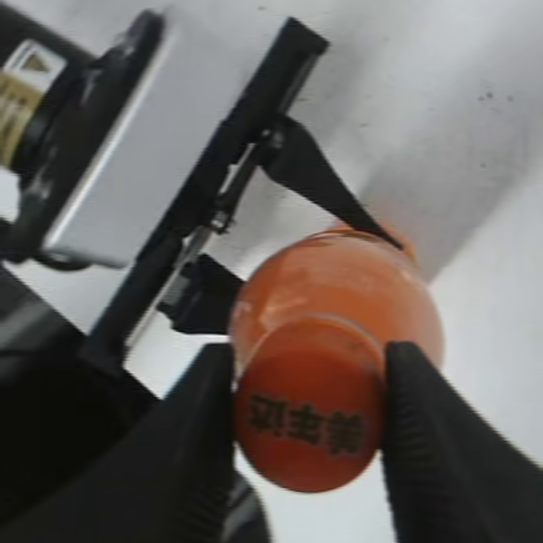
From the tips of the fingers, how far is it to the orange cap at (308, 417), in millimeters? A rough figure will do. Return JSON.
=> {"answer_mm": 8}
